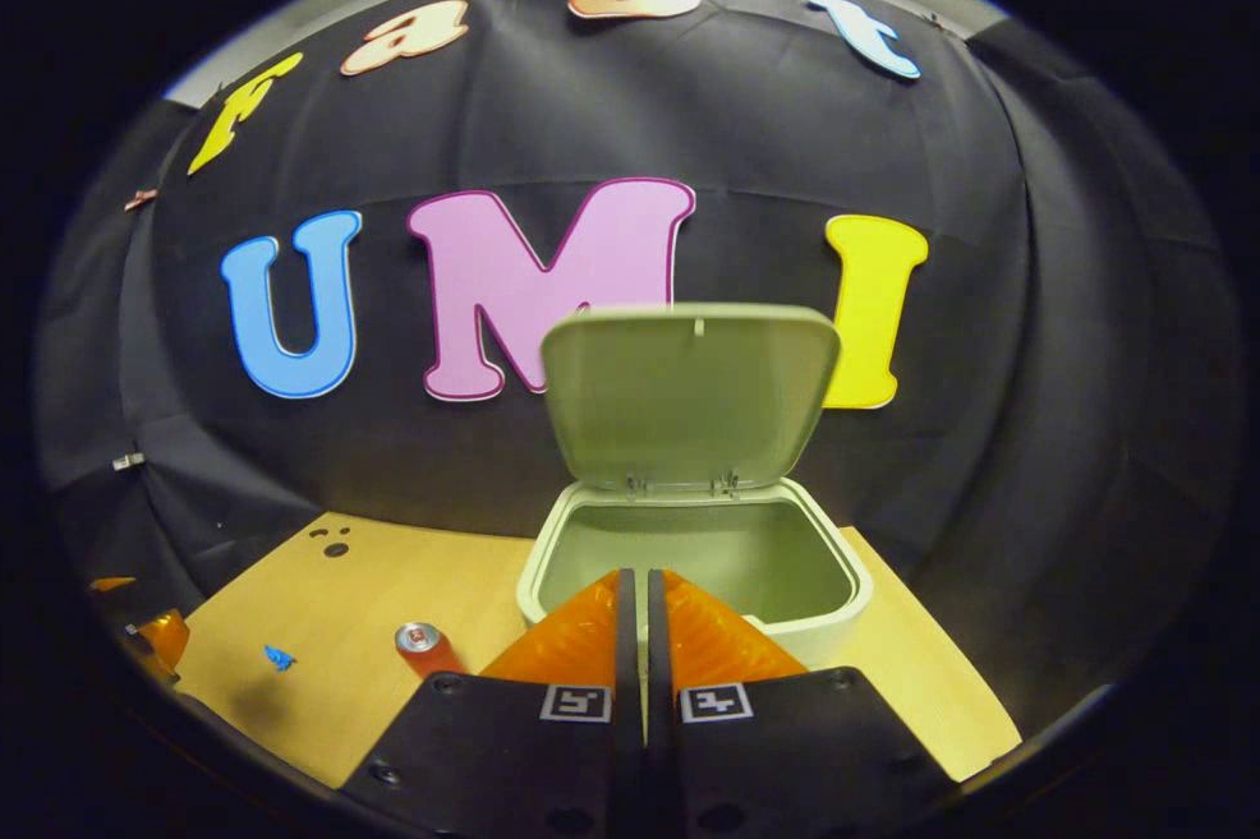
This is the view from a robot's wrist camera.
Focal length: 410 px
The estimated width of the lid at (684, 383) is 18 cm.
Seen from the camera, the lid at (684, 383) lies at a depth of 24 cm.
